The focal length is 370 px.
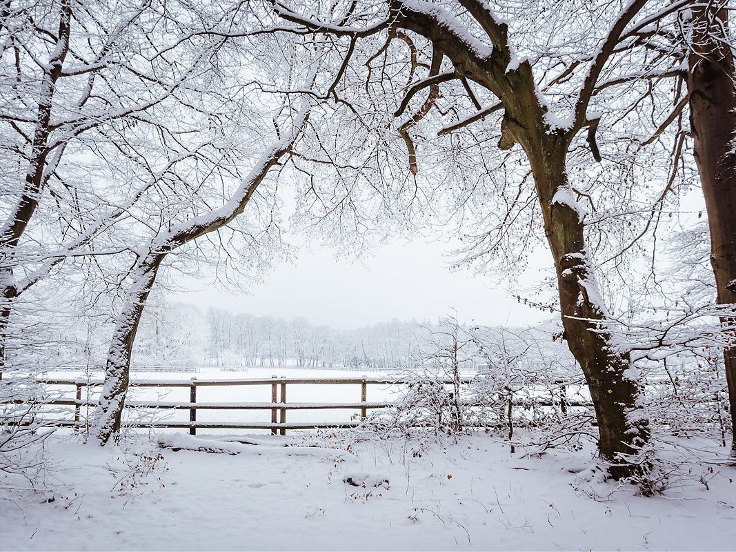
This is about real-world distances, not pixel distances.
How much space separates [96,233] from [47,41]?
300 centimetres

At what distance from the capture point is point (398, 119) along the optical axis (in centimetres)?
687

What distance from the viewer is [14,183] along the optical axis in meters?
3.11

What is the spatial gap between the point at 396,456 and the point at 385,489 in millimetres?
1451

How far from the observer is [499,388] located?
5785mm

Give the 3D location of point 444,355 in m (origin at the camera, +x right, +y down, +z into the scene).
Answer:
(1.34, 1.40, 6.56)

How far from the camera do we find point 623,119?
6.14 meters

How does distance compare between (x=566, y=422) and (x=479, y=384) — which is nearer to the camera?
(x=566, y=422)

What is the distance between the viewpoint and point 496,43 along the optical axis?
4022mm

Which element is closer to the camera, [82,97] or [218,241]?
[82,97]

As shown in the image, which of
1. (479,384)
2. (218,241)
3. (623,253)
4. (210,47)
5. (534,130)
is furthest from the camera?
(218,241)

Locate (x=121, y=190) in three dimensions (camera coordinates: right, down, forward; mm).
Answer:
(-5121, -1765, 7673)

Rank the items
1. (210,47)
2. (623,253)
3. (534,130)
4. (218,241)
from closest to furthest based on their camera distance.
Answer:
(534,130)
(210,47)
(623,253)
(218,241)

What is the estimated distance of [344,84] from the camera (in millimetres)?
7215

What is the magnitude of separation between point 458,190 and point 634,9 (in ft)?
14.5

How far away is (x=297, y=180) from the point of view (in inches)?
363

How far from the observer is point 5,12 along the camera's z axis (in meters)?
4.35

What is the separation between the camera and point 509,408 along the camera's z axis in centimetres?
565

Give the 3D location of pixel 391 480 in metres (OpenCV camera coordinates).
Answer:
(0.29, 2.54, 4.62)

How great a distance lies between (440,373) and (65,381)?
7987 mm

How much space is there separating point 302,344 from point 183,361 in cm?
3784

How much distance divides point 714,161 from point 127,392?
952 cm

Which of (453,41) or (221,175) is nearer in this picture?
(453,41)
